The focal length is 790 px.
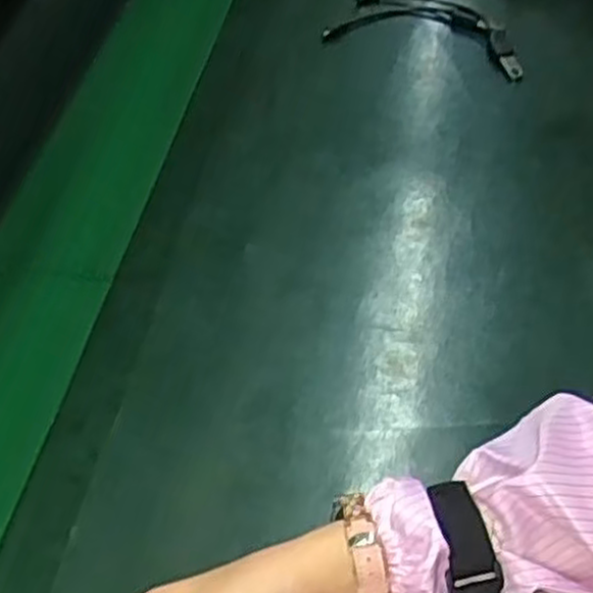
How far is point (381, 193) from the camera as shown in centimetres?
61.6

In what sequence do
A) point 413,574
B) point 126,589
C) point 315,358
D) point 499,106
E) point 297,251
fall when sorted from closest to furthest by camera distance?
point 413,574, point 126,589, point 315,358, point 297,251, point 499,106

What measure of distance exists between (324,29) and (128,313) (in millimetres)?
355

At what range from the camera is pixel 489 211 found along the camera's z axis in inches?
23.22

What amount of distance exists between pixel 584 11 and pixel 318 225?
427 millimetres

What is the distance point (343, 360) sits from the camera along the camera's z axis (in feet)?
1.723

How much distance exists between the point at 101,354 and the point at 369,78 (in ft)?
1.141

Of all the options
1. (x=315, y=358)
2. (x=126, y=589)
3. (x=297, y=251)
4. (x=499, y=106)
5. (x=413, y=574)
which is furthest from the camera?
(x=499, y=106)

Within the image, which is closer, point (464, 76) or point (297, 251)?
point (297, 251)

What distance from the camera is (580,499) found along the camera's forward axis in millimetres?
371

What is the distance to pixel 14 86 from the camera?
1.118 meters

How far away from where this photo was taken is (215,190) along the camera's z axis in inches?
24.66

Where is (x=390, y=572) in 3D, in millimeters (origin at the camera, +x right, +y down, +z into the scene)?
(45, 133, 382)

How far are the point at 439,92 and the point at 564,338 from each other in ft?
0.899

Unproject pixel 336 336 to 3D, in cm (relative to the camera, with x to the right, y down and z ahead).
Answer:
(2.7, 2.7, 53.8)

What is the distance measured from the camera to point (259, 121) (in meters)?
0.680

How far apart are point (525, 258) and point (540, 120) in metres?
0.169

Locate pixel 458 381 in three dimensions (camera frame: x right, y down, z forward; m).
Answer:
(0.104, 0.054, 0.506)

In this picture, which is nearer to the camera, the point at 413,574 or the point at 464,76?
the point at 413,574

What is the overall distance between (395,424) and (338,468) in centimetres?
4.6

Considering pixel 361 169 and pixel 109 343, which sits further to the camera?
pixel 361 169

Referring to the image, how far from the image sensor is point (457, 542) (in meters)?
0.385

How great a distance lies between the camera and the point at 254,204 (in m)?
0.616
